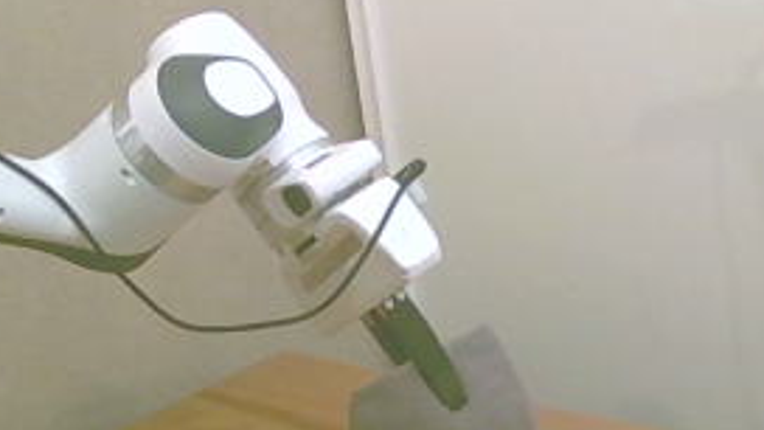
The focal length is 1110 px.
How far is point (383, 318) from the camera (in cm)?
82.8
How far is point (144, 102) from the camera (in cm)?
70.8
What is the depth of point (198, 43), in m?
0.772
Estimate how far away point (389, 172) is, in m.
0.766
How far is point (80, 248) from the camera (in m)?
0.754
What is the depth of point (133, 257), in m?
0.775
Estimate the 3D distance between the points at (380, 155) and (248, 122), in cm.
9.6
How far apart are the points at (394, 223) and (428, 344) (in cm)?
11.7
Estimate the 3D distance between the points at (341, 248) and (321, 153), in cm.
7.0
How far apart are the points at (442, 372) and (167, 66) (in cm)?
29.4
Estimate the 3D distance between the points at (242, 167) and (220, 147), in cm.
3.0
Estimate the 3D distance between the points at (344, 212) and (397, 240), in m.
0.042
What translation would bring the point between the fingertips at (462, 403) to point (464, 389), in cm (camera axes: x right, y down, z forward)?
0.2, -1.1, -0.5
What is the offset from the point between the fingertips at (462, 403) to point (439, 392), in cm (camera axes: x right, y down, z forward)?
-1.7, -1.0, -0.8
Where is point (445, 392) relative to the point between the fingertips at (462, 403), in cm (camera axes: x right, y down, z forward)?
-1.3, -1.0, -1.3
